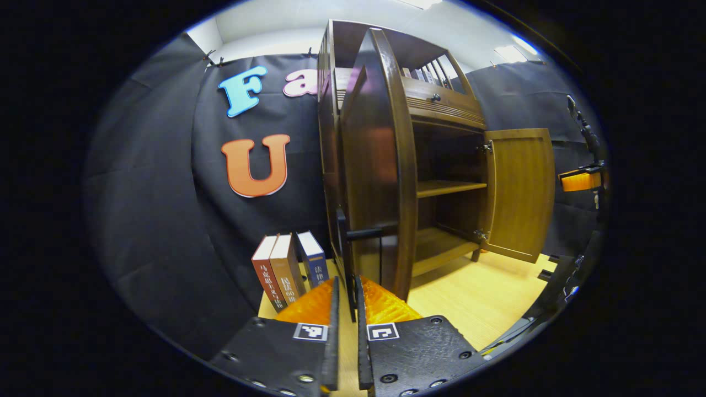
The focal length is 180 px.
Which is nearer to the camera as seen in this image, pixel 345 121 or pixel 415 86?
pixel 345 121

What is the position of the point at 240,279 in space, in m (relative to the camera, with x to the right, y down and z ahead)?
(-0.575, 0.469, 0.705)

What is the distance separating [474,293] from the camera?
0.40m

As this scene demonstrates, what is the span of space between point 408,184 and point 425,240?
0.65 metres

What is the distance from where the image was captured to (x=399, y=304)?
3.50 inches

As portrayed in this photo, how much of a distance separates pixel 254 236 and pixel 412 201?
0.78 m

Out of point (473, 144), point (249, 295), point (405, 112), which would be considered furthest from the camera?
point (249, 295)

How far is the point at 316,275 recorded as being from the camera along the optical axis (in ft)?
1.15

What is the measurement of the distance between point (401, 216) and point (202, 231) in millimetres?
790

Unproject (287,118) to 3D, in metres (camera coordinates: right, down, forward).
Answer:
(-0.287, -0.421, 0.687)

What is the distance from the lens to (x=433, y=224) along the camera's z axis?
823 mm

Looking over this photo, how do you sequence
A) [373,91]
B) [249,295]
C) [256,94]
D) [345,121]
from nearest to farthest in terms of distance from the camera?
[373,91], [345,121], [256,94], [249,295]

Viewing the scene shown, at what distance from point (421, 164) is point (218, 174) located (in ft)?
3.03

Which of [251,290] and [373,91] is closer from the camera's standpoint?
[373,91]

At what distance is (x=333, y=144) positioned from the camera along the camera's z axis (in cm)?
34.8

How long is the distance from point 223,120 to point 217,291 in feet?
2.89

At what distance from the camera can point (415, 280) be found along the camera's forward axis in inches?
21.17

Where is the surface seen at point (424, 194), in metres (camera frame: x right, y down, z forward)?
(0.180, -0.017, 0.402)

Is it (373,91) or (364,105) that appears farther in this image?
(364,105)

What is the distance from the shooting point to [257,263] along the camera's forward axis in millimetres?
302

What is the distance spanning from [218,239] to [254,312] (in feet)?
1.78

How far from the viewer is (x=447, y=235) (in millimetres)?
690

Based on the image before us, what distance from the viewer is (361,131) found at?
0.668 ft
